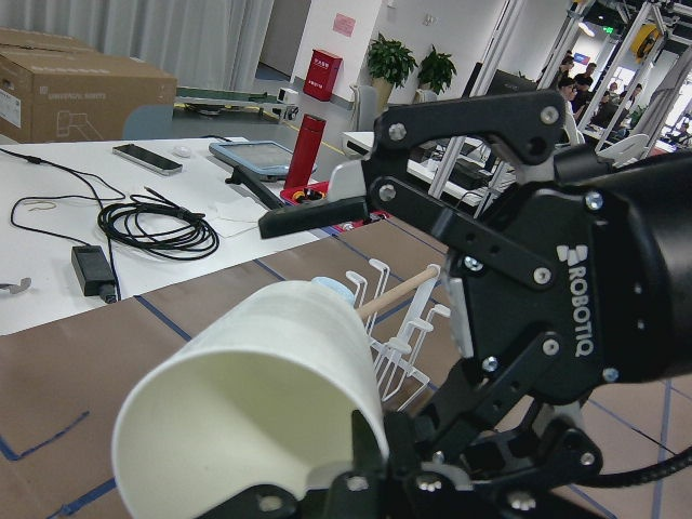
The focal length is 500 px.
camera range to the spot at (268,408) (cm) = 20.0
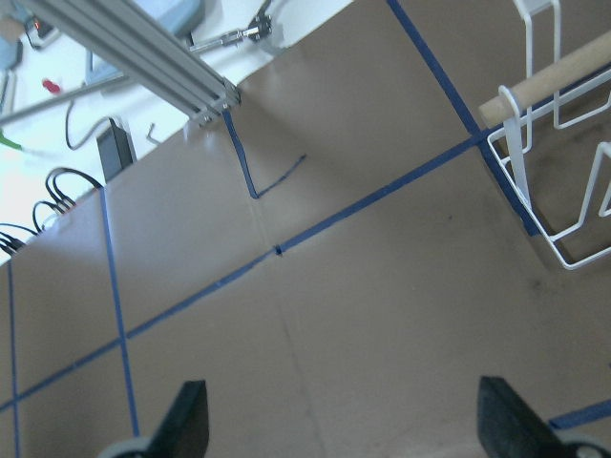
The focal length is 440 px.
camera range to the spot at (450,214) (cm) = 41.0
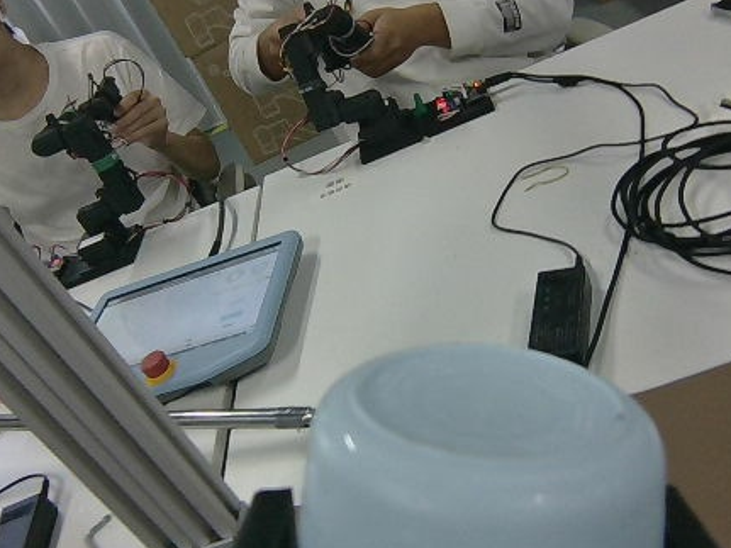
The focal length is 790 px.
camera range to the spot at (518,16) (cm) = 128.7
